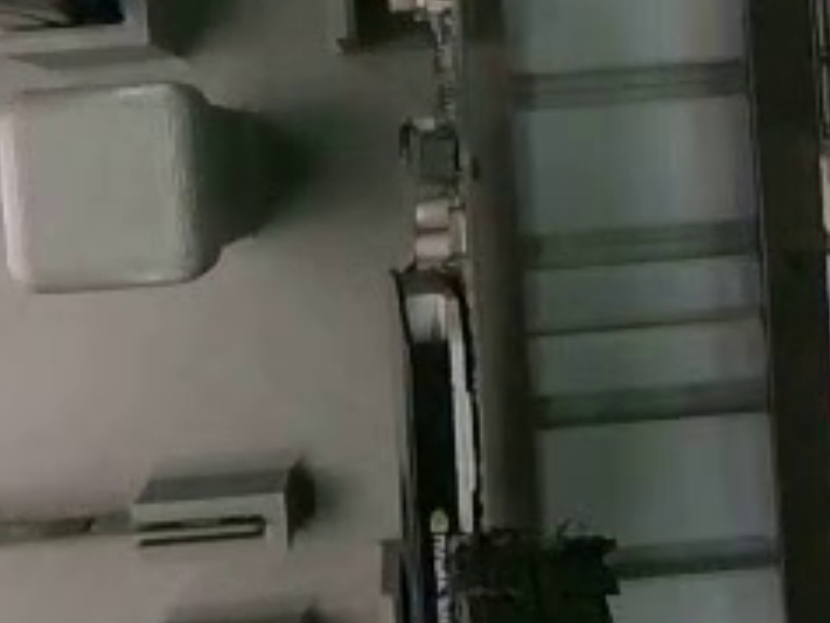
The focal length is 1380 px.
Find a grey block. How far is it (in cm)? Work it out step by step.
Position in the image: (131, 183)
Endpoints: (124, 88), (139, 284)
Size in pixels = sqrt((139 - 124)^2 + (284 - 88)^2) = 197 px
Real size: about 2.8 cm
Distance = focal length * real size / size in pixels = 1380 * 2.8 / 197 = 19.6 cm
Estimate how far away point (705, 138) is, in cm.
33.9
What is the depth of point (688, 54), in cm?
33.9
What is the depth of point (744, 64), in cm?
33.8
